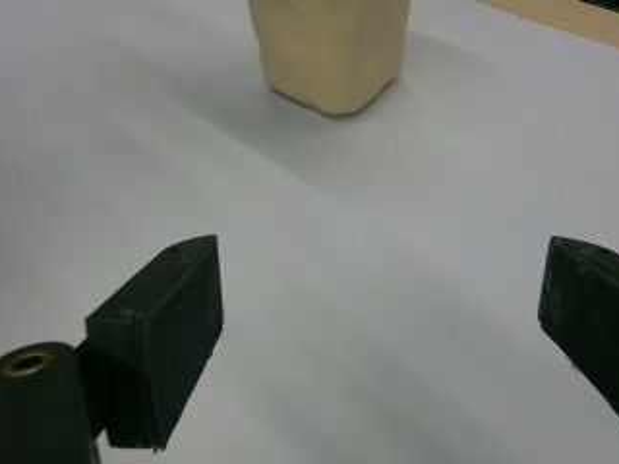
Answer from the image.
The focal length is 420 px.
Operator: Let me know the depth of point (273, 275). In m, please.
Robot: Maybe 0.22 meters.
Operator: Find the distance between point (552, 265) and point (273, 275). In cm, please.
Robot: Roughly 15 centimeters in a straight line.
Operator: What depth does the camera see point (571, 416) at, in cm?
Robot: Approximately 17 centimeters.
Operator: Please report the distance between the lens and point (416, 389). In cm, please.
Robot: Estimated at 18 centimeters.
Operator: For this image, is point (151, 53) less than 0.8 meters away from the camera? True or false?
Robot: True.
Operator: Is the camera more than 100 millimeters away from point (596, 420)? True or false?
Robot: True.
